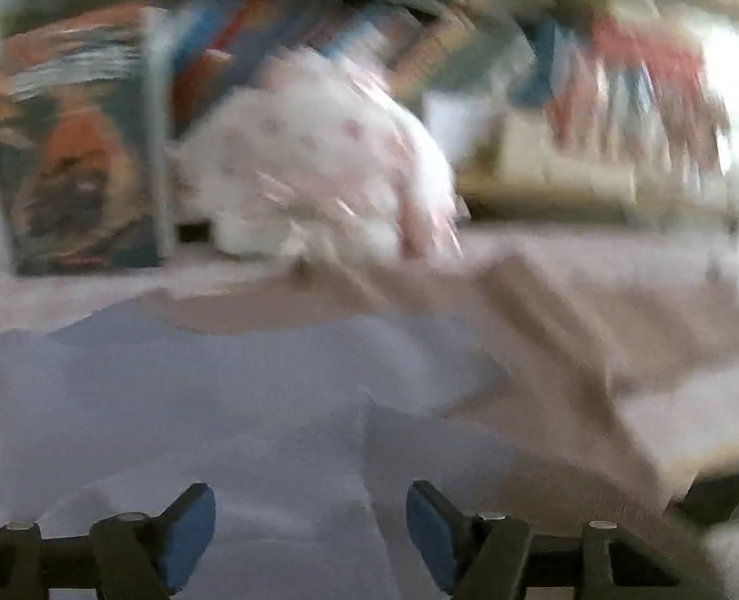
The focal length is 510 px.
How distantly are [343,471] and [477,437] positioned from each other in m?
0.08

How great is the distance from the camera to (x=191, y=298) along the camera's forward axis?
15.00 inches

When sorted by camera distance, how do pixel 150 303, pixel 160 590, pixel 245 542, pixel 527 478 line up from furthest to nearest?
1. pixel 150 303
2. pixel 527 478
3. pixel 245 542
4. pixel 160 590

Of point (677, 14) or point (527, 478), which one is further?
point (677, 14)

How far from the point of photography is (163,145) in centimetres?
36.8

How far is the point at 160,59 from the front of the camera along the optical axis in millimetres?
359

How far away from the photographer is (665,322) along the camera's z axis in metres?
0.39

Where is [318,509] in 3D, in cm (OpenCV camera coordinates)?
(-2.3, 10.1, 23.1)

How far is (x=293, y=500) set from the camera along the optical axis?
0.23 metres

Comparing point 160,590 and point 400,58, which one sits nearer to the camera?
point 160,590

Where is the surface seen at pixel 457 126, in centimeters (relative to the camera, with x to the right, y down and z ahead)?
(9.6, -18.7, 52.0)

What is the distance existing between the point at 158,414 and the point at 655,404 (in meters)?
0.32

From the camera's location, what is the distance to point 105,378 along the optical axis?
292 millimetres

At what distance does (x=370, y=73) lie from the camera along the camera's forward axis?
0.37 m

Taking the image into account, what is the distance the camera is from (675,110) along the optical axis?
0.53 m

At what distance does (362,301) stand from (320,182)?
0.326 feet

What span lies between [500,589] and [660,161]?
65.7cm

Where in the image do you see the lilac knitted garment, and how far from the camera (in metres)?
[186, 389], 0.292 metres
